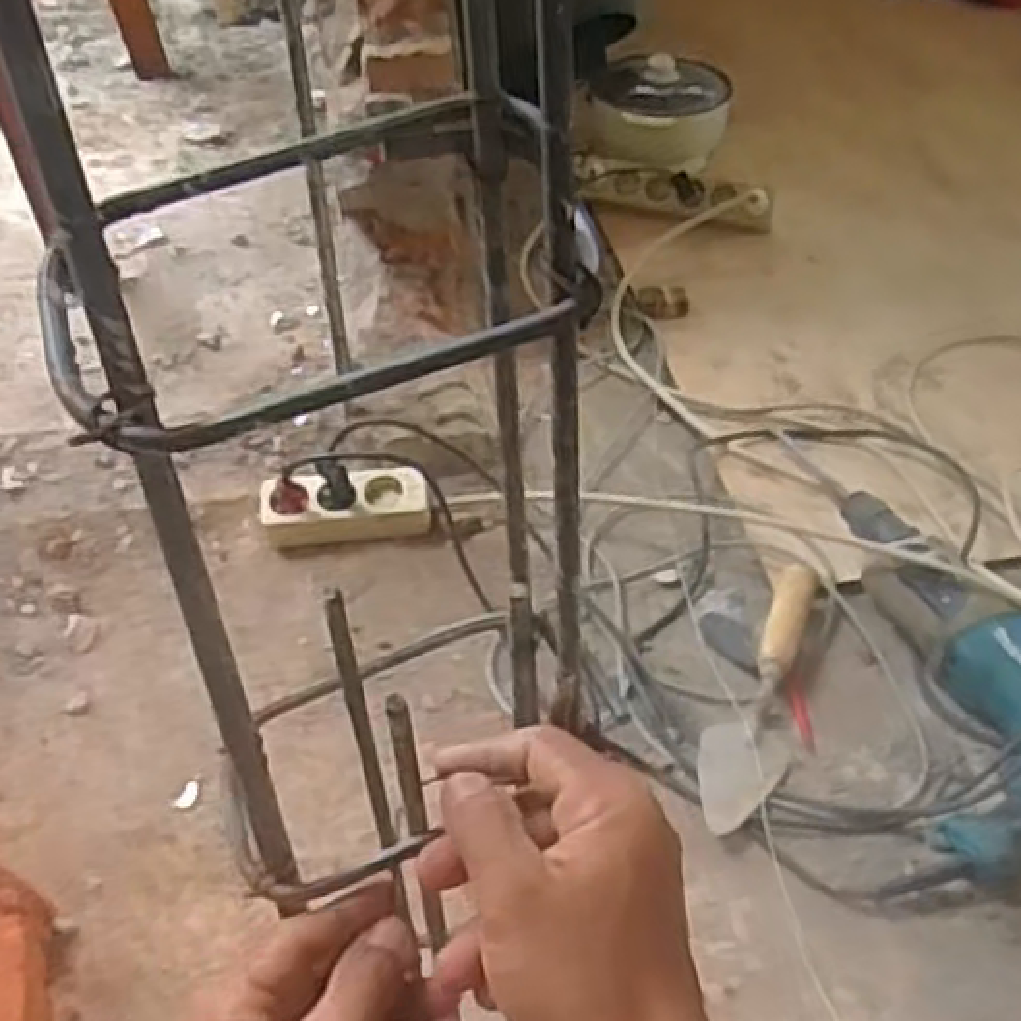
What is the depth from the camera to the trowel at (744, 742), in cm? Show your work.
Edges: (775, 576), (729, 835)
Physical size across the line of sight ≈ 22.2 cm
Size in the image = √((775 - 729)² + (835 - 576)²) = 263 px
Focal length ≈ 1200 px
Distance = focal length × physical size / size in the image = 1200 × 22.2 / 263 = 101.3 cm
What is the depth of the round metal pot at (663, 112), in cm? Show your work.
Edges: (574, 112), (729, 112)
Physical size across the line of sight ≈ 21.6 cm
Size in the image = 729 - 574 = 155 px
Distance = focal length × physical size / size in the image = 1200 × 21.6 / 155 = 167.2 cm
